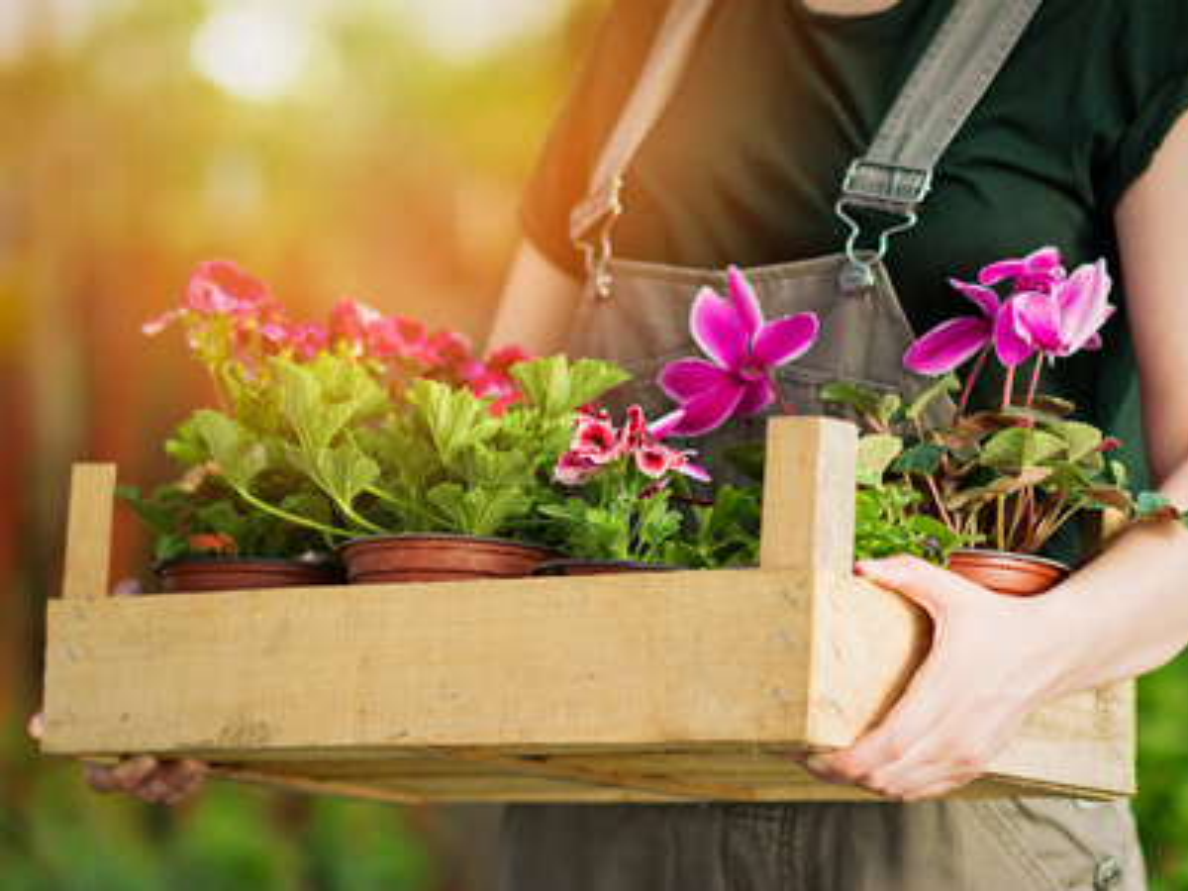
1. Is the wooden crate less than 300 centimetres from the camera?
Yes
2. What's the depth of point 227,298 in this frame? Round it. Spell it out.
One hundred sixty-five centimetres
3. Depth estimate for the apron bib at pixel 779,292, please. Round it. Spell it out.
One hundred sixty-seven centimetres
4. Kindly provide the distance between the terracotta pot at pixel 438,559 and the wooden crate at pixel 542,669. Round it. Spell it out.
Eleven centimetres
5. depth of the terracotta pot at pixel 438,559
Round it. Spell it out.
One hundred forty-six centimetres
